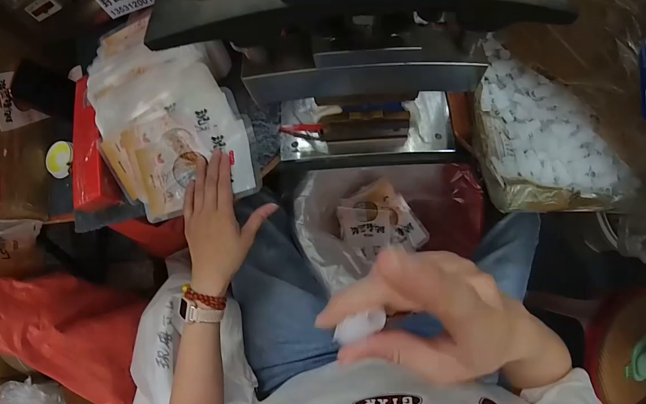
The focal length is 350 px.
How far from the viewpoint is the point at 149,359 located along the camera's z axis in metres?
0.47

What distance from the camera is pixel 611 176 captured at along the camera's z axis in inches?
12.32

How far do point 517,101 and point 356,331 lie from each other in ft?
1.20

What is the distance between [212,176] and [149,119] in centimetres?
12.0

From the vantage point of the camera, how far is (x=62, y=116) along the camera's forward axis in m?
0.51

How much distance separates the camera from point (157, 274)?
3.749 ft

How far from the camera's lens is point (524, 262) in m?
0.54

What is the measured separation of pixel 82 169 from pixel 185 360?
307mm

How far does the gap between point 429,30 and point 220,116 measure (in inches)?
11.31

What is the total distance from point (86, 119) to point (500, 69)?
0.58 metres

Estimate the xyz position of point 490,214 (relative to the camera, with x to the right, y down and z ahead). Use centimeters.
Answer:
(31.6, 1.9, 60.4)

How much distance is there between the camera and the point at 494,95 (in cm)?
38.3

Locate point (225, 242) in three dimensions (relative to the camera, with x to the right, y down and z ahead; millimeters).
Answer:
(-117, 48, 405)

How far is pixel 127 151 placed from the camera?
0.41 m

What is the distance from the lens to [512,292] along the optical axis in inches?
20.40

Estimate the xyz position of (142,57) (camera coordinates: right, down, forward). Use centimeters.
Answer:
(-24.7, -20.6, 40.7)

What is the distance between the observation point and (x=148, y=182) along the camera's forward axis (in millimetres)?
431

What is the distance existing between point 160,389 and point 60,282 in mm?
280
